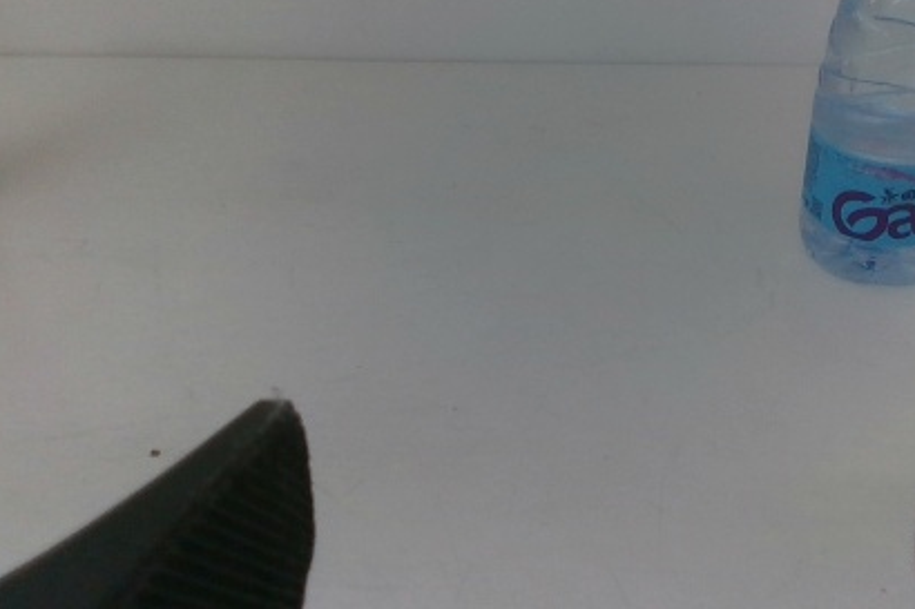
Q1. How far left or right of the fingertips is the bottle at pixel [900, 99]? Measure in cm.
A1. 12.3 cm right

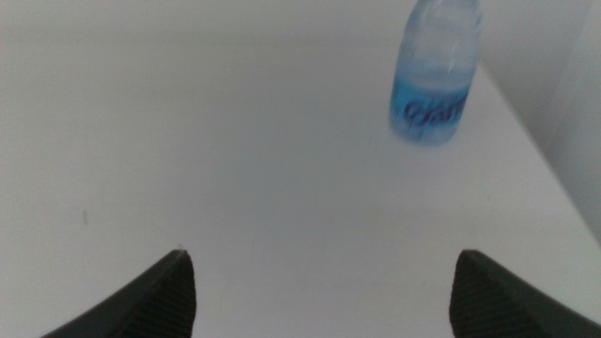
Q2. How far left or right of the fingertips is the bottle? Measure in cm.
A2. 10.7 cm right

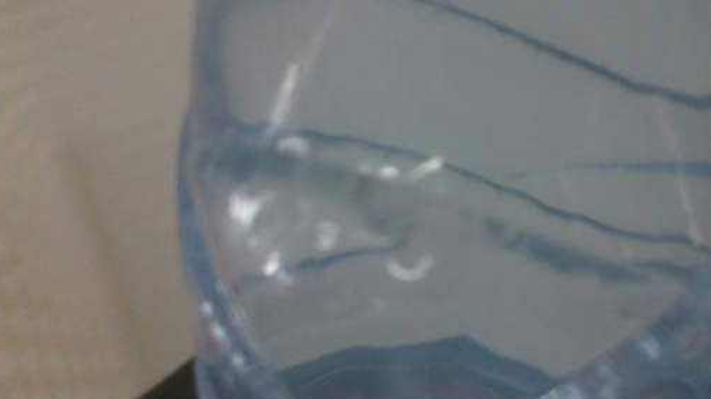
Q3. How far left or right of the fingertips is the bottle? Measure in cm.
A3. 2.9 cm right

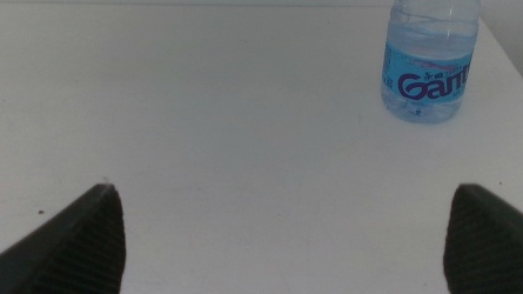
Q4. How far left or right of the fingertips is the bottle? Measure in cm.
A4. 12.3 cm right

